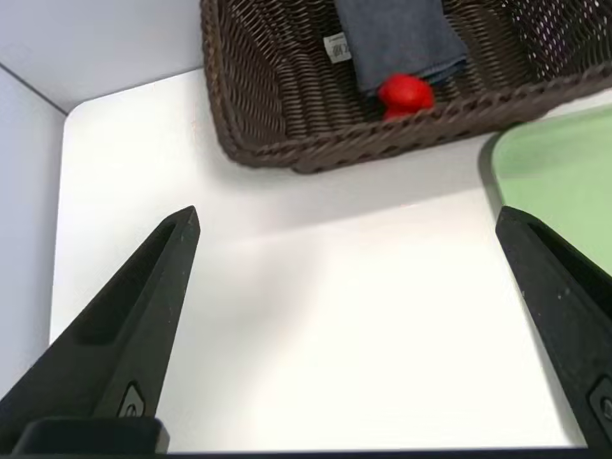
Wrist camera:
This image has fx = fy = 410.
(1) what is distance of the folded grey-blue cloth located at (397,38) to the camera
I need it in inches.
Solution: 13.2 in
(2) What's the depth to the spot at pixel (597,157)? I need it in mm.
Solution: 329 mm
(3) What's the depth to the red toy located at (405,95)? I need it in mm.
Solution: 324 mm
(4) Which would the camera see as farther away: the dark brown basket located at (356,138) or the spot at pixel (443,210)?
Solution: The spot at pixel (443,210)
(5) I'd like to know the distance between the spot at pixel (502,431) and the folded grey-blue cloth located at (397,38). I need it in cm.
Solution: 31.2 cm
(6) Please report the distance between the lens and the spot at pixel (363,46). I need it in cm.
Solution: 33.8 cm
